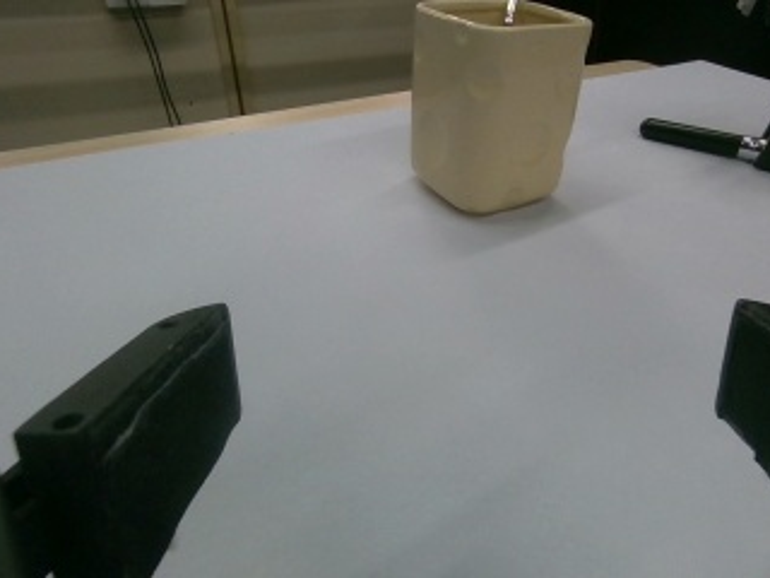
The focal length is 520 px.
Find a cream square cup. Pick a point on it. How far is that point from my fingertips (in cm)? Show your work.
Where the fingertips would meet: at (471, 323), depth ≈ 11.4 cm
Cream square cup: at (494, 71), depth ≈ 26.6 cm
Ahead = object depth − fingertip depth = 26.6 − 11.4 = 15.2 cm
Right of the fingertips ≈ 2.5 cm
Down from the fingertips ≈ -11.9 cm
Distance = √(ahead² + right² + down²) = √(15.2² + 2.5² + (-11.9)²) = 19.5 cm
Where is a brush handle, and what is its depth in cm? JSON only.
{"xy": [718, 143], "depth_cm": 41.9}
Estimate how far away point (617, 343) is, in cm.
24.0
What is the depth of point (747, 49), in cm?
109.6
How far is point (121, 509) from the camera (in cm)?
6.1
